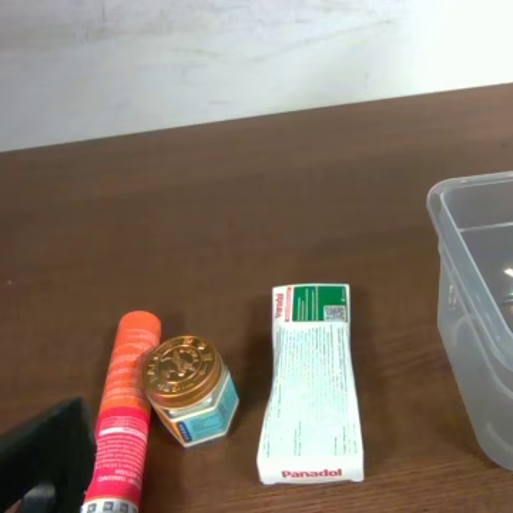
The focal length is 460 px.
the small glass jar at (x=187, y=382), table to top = 5.0 cm
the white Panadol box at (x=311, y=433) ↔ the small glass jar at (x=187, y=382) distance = 6.7 cm
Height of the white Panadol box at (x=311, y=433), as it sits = 3.1 cm
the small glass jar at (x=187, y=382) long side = 5.9 cm
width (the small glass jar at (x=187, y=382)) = 4.0 cm
